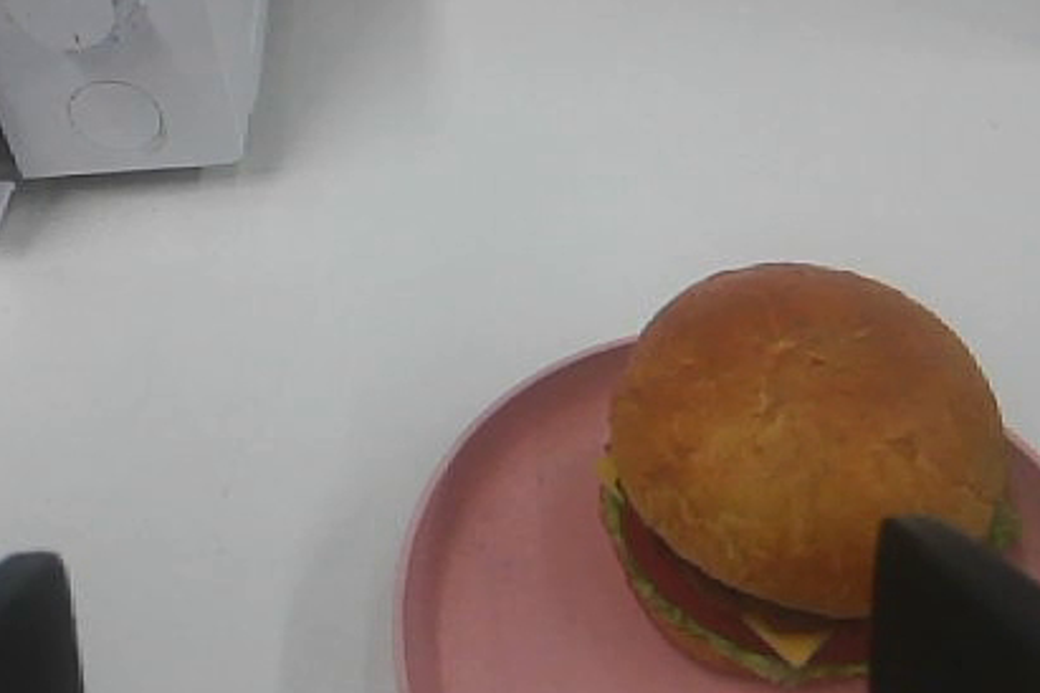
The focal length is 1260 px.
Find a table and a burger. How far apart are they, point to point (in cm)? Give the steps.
Table: at (408, 236), depth ≈ 50.5 cm
Burger: at (798, 451), depth ≈ 30.8 cm
Gap across the image ≈ 11.9 cm
Depth gap = 50.5 − 30.8 = 19.7 cm
Distance = √(gap across the image² + depth gap²) = √(11.9² + 19.7²) = 23.0 cm
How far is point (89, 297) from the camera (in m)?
0.490
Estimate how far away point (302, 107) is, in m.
0.563
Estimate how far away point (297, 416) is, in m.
0.445
